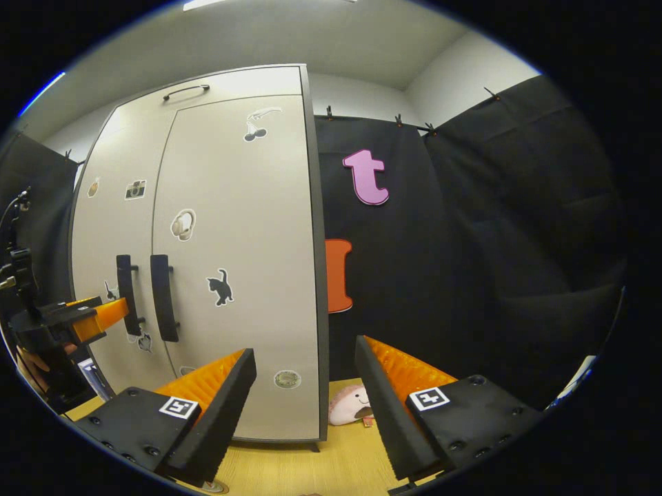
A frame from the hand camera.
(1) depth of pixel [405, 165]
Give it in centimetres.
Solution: Its depth is about 81.9 centimetres.
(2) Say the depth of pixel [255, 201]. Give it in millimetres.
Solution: Its depth is about 292 millimetres.
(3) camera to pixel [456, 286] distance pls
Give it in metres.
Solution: About 0.760 metres from the camera.
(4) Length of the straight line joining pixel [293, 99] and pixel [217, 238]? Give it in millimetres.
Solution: About 316 millimetres, straight-line.
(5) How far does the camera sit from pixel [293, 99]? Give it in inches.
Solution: The depth is 12.4 inches.
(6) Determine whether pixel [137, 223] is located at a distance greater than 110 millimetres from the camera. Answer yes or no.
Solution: yes
